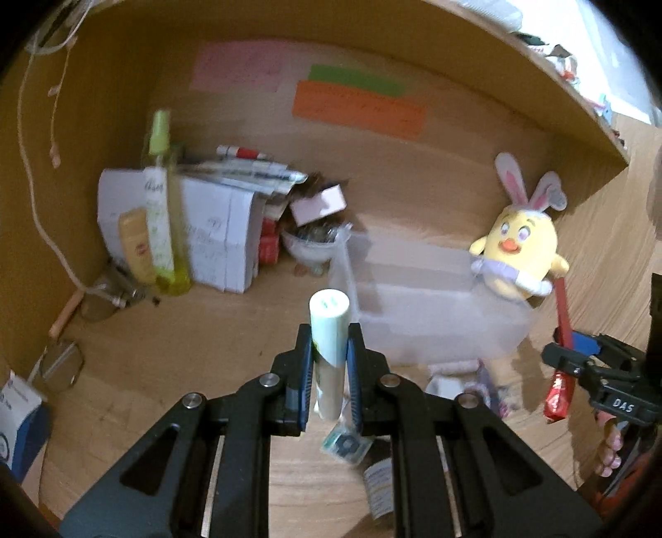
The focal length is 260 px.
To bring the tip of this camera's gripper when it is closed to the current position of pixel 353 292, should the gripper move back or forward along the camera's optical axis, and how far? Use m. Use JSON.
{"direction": "forward", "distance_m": 0.093}

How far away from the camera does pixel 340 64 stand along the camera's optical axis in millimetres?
295

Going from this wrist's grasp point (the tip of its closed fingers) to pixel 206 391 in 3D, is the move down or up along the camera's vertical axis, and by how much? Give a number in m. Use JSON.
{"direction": "down", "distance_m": 0.077}

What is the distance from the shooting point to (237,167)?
28.7 cm

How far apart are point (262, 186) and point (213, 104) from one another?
0.204 metres

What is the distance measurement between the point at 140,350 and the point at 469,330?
13.49 inches

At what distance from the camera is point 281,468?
14.7 centimetres

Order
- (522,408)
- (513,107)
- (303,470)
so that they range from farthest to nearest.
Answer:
1. (513,107)
2. (522,408)
3. (303,470)

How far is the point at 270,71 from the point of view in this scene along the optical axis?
29.3cm

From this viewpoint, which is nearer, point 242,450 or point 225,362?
point 242,450

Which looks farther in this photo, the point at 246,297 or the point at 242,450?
the point at 246,297

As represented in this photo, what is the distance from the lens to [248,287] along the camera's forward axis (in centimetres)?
32.1

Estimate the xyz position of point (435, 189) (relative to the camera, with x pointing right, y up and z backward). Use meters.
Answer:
(0.190, 0.142, -0.418)

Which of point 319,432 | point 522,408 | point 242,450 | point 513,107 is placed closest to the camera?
point 242,450

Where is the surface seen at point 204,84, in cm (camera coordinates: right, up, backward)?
(-19.9, 28.8, -28.6)

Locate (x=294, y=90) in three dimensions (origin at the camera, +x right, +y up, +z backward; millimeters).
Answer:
(-54, 269, -314)

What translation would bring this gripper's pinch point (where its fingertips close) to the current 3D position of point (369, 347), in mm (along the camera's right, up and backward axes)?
(36, -40, -98)

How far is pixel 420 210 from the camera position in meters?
0.439

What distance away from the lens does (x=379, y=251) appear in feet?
1.146

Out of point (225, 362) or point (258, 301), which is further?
point (258, 301)

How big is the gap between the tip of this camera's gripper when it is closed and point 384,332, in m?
0.100

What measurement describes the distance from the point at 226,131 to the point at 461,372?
1.548 feet

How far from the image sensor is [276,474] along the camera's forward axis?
0.142 metres

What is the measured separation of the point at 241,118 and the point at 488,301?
0.485 m

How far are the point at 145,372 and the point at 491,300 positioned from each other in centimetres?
46.5

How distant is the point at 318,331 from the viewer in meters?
0.100

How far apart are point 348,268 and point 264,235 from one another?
13.8 cm
